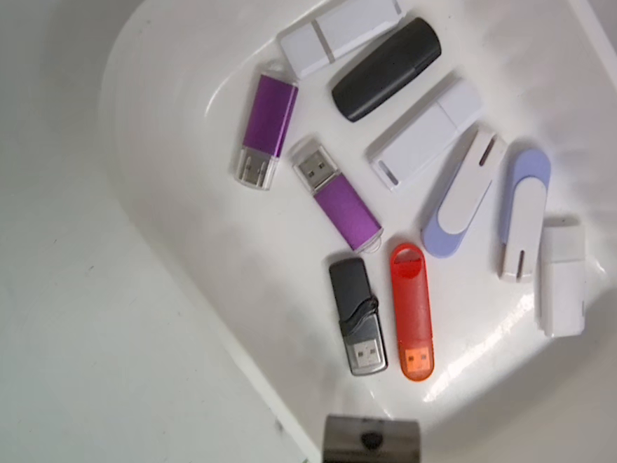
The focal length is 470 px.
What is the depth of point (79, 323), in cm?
22.7
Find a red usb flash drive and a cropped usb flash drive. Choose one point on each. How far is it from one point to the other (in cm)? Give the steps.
Red usb flash drive: pixel (406, 259), depth ≈ 22.8 cm
Cropped usb flash drive: pixel (443, 233), depth ≈ 22.5 cm
Offset in the image plane ≈ 2.1 cm
Depth offset = 22.8 − 22.5 = 0.3 cm
Distance = √(offset in the image plane² + depth offset²) = √(2.1² + 0.3²) = 2.1 cm
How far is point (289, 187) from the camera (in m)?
0.22
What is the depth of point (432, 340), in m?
0.23
